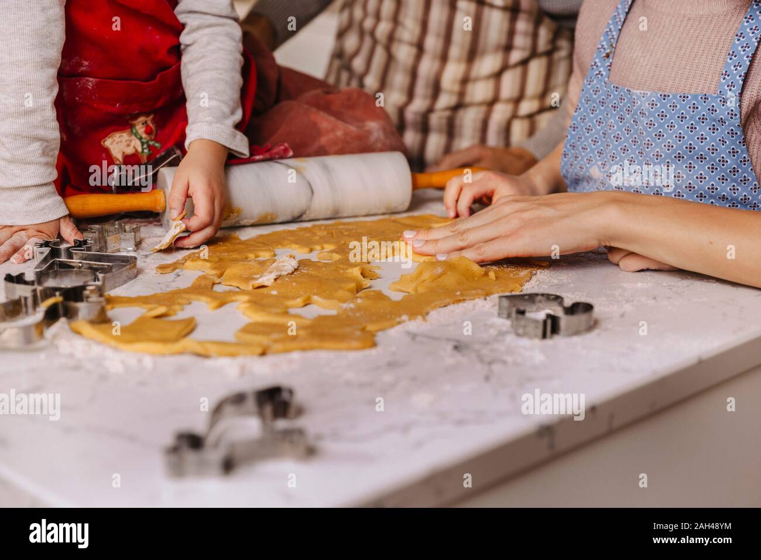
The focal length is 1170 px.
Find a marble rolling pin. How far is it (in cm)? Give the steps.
Position in the image: (290, 191)
Edges: (68, 203), (479, 170)
Size in the image = √((479 - 68)² + (203 - 170)²) = 412 px
Actual size ≈ 45.5 cm
Distance from the camera = focal length · actual size / size in the image = 1170 · 45.5 / 412 = 129.2 cm
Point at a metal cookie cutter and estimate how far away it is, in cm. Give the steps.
Position in the image: (239, 450)
Edges: (166, 463), (300, 412)
Size in the image = √((300 - 166)² + (463 - 412)²) = 143 px
Actual size ≈ 9.0 cm
Distance from the camera = focal length · actual size / size in the image = 1170 · 9.0 / 143 = 73.6 cm
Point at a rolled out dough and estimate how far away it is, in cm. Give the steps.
Position in the image: (303, 287)
Edges: (71, 325), (542, 264)
Size in the image = √((542 - 71)² + (325 - 264)²) = 475 px
Actual size ≈ 40.4 cm
Distance from the camera = focal length · actual size / size in the image = 1170 · 40.4 / 475 = 99.5 cm
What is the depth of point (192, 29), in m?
1.276
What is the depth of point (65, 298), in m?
0.922
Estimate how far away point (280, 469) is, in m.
0.736
